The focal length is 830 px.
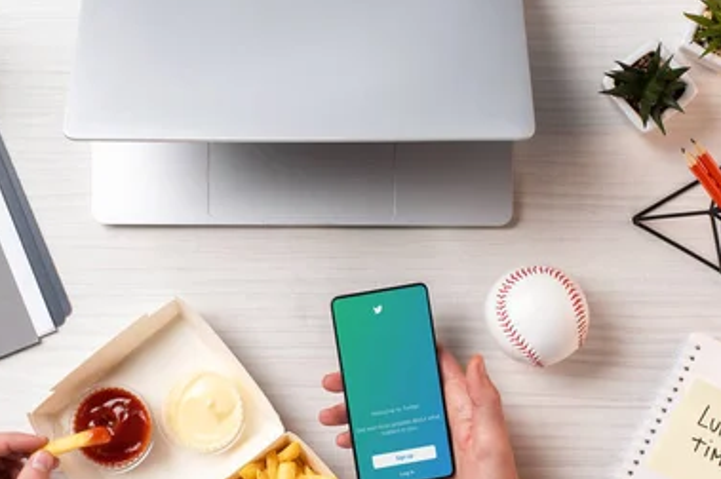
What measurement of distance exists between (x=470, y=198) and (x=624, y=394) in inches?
9.7

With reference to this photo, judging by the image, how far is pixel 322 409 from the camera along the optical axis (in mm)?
825

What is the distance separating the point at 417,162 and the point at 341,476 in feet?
1.06

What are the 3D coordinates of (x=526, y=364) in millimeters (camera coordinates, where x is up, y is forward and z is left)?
(-123, 821, -162)

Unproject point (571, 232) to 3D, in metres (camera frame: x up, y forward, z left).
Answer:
(0.01, 0.84, -0.21)

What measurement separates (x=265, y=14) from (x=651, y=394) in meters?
0.52

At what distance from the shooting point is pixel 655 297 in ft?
2.76

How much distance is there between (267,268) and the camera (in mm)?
835

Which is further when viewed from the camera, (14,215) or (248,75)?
(14,215)

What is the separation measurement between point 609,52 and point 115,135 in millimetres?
507

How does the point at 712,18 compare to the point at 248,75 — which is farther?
the point at 712,18

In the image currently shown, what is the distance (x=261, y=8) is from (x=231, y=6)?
3 cm

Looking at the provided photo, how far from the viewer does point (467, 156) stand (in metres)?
0.84

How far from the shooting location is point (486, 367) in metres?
0.83

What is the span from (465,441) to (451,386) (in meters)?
0.05

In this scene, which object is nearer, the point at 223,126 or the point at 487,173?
the point at 223,126

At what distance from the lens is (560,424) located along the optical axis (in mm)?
830

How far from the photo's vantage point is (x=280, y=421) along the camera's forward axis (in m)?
0.81

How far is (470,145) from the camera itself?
0.84 metres

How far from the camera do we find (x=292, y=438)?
782 millimetres

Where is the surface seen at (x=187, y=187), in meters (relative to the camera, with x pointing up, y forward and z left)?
(0.05, 0.83, 0.17)
